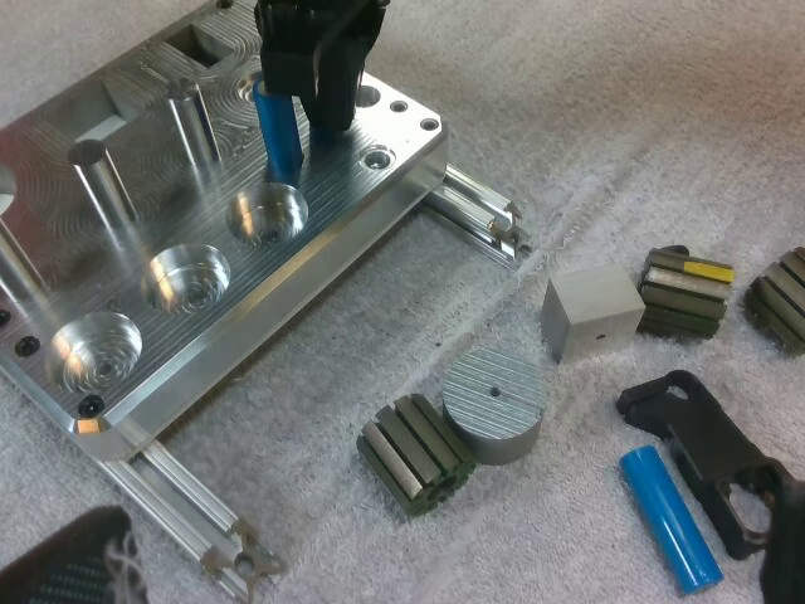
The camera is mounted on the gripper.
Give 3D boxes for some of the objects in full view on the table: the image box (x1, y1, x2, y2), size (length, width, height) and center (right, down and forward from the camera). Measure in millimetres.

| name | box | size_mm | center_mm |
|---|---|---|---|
| round metal cylinder | [68, 140, 136, 228] | [17, 15, 96] | [-134, -35, 377] |
| round metal cylinder | [443, 349, 547, 466] | [47, 45, 28] | [41, 51, 356] |
| black plastic part | [616, 371, 794, 560] | [85, 41, 17] | [140, 71, 349] |
| round metal cylinder | [167, 78, 220, 167] | [15, 15, 97] | [-100, -69, 399] |
| metal cube | [541, 266, 645, 362] | [41, 31, 36] | [92, 8, 380] |

